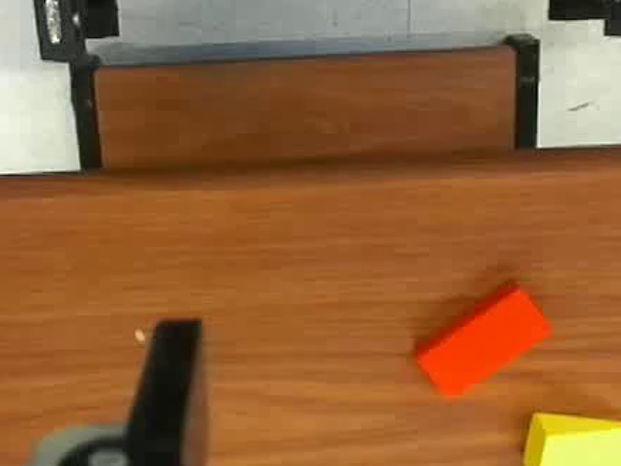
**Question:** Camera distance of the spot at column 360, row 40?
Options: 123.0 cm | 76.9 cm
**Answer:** 123.0 cm

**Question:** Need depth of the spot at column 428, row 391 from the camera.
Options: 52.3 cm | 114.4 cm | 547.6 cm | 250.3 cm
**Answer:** 52.3 cm

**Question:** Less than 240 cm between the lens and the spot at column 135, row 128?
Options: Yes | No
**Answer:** Yes

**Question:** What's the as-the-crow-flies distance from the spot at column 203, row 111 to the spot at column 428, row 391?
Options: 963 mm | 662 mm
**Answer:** 662 mm

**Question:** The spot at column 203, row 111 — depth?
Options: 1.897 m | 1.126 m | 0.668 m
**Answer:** 1.126 m

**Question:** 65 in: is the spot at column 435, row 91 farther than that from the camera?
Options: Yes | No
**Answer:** No

